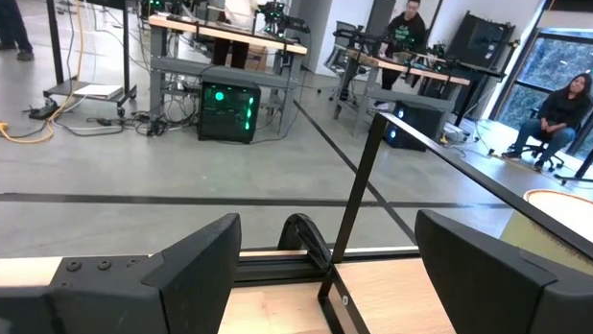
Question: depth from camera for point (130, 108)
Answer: 267.3 centimeters

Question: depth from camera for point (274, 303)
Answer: 26.7 centimeters

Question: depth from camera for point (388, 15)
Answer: 350.8 centimeters

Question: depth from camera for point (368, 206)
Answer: 212.5 centimeters

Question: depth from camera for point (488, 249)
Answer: 7.3 centimeters

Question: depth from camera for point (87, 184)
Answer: 168.2 centimeters

